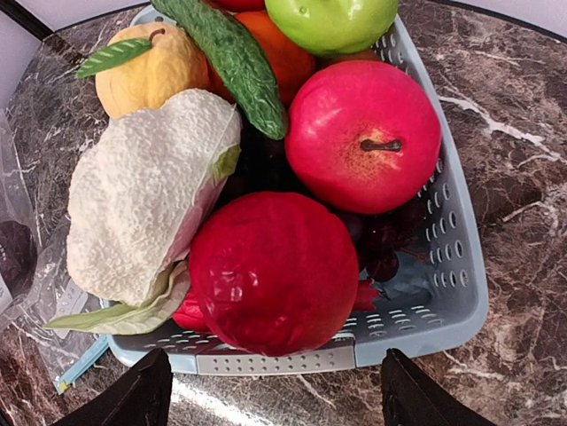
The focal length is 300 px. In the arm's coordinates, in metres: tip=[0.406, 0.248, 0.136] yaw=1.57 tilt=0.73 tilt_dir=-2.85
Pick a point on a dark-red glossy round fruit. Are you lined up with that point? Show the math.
Dark-red glossy round fruit: pixel (272, 271)
Where the gripper would land if lowered vertically: (287, 357)
Error right in the image ≈ -0.001 m
Error up in the image ≈ 0.033 m
Image right, in the arm's axes = (cos(yaw), sin(yaw)) = (cos(1.57), sin(1.57)) = (0.001, 1.000)
Image up, in the arm's axes = (-sin(yaw), cos(yaw)) = (-1.000, 0.001)
Move = error right · image right + error up · image up = -0.001 · (0.001, 1.000) + 0.033 · (-1.000, 0.001) = (-0.033, -0.001) m
Target = tip + move = (0.406, 0.248) + (-0.033, -0.001) = (0.373, 0.247) m
Length of the move = √((-0.033)² + (-0.001)²) = 0.033 m
Lined up (within 0.02 m)? 0.033 ≥ 0.02, so no
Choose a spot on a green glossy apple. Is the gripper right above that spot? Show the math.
Green glossy apple: pixel (332, 20)
Where the gripper would land if lowered vertically: (287, 357)
Error right in the image ≈ 0.029 m
Error up in the image ≈ 0.152 m
Image right, in the arm's axes = (cos(yaw), sin(yaw)) = (cos(1.57), sin(1.57)) = (0.001, 1.000)
Image up, in the arm's axes = (-sin(yaw), cos(yaw)) = (-1.000, 0.001)
Move = error right · image right + error up · image up = 0.029 · (0.001, 1.000) + 0.152 · (-1.000, 0.001) = (-0.152, 0.029) m
Target = tip + move = (0.406, 0.248) + (-0.152, 0.029) = (0.254, 0.277) m
Length of the move = √((-0.152)² + 0.029²) = 0.155 m
Lined up (within 0.02 m)? 0.155 ≥ 0.02, so no
